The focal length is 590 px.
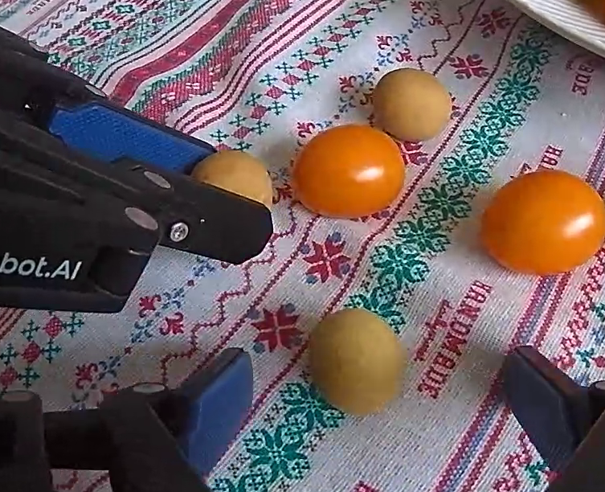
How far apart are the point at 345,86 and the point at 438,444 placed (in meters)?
0.146

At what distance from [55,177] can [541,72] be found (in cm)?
20.0

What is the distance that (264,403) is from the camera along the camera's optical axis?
0.540ft

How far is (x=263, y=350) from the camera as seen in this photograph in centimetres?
17.5

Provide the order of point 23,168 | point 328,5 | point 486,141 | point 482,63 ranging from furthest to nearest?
point 328,5 → point 482,63 → point 486,141 → point 23,168

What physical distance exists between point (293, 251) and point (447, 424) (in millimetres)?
75

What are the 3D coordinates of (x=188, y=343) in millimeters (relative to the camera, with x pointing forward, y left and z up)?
(177, 35, -29)

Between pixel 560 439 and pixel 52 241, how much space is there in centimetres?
9.4

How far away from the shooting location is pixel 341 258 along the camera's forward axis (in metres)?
0.190

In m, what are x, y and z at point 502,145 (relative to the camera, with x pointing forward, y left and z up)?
(0.213, -0.075, 0.037)

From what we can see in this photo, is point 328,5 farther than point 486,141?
Yes

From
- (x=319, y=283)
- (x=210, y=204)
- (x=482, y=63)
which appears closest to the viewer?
(x=210, y=204)

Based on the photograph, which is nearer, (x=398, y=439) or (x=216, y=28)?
(x=398, y=439)

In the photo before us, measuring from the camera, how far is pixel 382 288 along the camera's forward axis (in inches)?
7.12

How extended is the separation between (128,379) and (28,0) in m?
0.294

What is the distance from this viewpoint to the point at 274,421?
0.528 feet

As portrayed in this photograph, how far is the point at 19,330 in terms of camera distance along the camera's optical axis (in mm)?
182

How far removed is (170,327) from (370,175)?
7.8cm

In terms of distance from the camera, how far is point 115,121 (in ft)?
0.528

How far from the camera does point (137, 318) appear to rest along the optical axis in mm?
182

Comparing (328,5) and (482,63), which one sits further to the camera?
(328,5)

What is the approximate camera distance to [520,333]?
15.9cm

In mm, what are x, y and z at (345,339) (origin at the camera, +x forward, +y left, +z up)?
(154, -11, -24)
